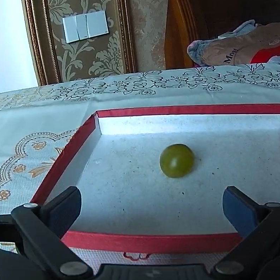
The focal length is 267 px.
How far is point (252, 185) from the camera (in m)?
0.24
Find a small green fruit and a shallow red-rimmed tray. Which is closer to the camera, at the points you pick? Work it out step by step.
Small green fruit: pixel (176, 160), depth ~ 24.6 cm
Shallow red-rimmed tray: pixel (148, 240), depth ~ 16.7 cm
Depths: 16.7 < 24.6
Answer: shallow red-rimmed tray
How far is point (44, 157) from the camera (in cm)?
31.5
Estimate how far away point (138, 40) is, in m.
1.11
